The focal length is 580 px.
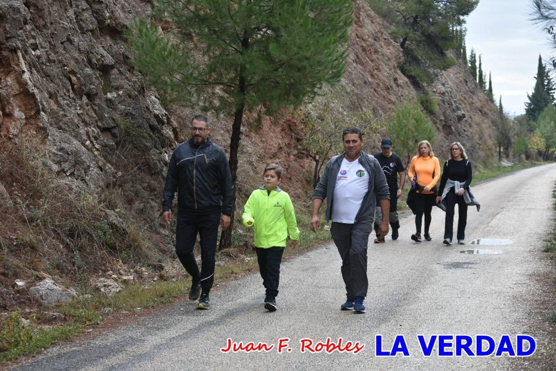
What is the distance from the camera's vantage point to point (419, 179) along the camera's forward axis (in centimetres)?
1236

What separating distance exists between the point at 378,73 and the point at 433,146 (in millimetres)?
6839

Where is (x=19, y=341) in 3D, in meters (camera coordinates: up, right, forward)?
(-1.47, -2.44, 5.50)

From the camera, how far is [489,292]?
25.2 feet

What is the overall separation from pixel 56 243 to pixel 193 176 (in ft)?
8.39

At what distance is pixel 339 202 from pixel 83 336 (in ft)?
10.5

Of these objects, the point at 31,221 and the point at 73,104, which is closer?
the point at 31,221

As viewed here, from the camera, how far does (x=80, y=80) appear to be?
36.6 ft

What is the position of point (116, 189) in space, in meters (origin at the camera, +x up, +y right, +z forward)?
(-0.06, -2.99, 10.81)

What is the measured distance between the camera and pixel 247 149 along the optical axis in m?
17.8

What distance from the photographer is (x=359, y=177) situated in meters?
6.96

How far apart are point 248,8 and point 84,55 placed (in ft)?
11.8

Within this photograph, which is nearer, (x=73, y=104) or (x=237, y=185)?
(x=73, y=104)

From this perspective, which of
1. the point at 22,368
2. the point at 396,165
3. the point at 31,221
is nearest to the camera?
the point at 22,368

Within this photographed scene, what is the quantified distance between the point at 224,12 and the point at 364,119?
500 inches

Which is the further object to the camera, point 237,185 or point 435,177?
point 237,185

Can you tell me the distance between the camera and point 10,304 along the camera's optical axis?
6.50 metres

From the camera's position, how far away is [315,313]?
679 centimetres

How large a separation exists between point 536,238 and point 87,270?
29.6 ft

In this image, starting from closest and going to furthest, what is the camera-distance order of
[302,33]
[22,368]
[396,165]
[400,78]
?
[22,368] → [302,33] → [396,165] → [400,78]

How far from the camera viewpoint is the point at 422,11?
4144 cm

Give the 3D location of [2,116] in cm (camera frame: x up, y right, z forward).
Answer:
(106, -422, 896)

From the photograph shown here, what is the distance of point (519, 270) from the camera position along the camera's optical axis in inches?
357
